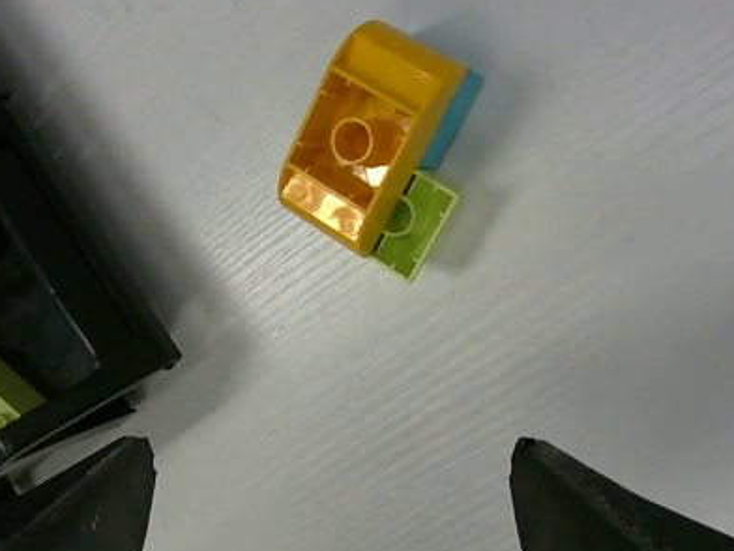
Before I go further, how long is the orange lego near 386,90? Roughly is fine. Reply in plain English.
The true length of the orange lego near 386,90, not its pixel size, is 6 centimetres.
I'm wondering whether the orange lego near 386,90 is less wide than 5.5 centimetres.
yes
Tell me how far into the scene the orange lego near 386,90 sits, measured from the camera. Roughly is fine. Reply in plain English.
The z-distance from the camera to the orange lego near 386,90 is 20 centimetres.
